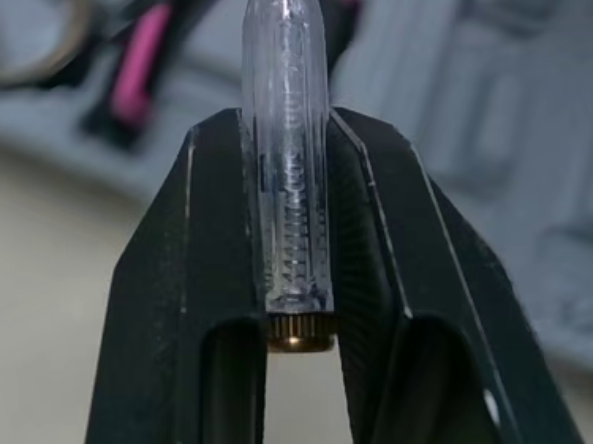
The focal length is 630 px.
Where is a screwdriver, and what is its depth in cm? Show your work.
Location: (287, 100)
Endpoints: (243, 71), (326, 69)
Apparent size = sqrt((326 - 243)^2 + (71 - 69)^2) = 83 px
True size ≈ 1.3 cm
Distance = focal length * true size / apparent size = 630 * 1.3 / 83 = 9.9 cm
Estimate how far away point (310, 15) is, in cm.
10.2
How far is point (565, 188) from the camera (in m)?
0.16
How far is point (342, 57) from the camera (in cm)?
16.4
